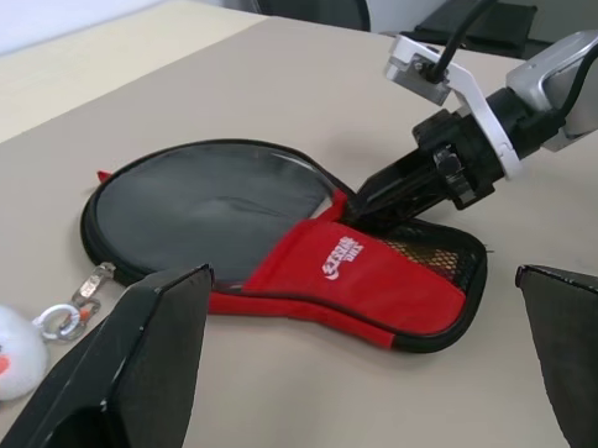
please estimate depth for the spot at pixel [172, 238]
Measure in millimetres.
321 mm
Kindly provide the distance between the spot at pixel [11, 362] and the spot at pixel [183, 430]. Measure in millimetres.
184 mm
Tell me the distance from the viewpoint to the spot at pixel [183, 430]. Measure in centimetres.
8.2 cm
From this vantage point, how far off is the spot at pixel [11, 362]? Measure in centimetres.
22.6 cm
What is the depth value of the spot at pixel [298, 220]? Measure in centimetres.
34.1 cm
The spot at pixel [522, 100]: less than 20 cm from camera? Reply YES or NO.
NO
